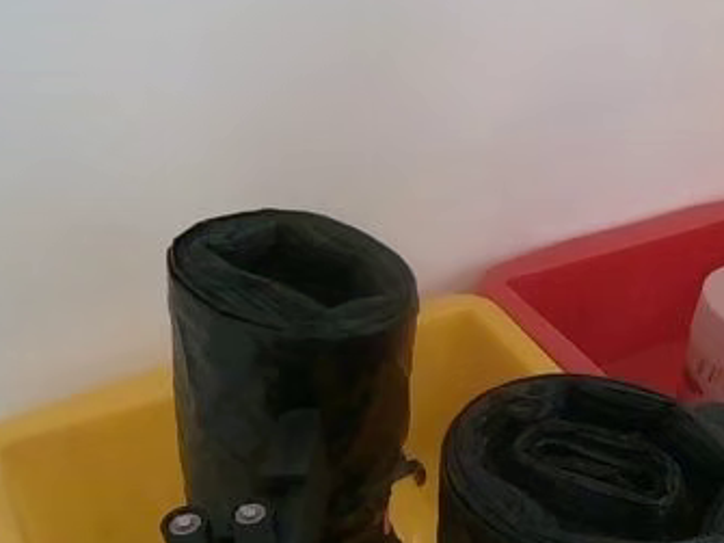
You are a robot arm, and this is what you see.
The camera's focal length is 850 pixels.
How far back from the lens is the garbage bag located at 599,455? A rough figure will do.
about 14 cm
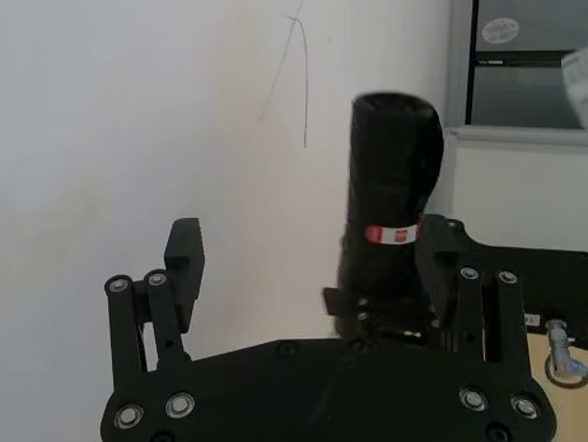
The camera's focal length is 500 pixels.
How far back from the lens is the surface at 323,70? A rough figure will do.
about 49 cm
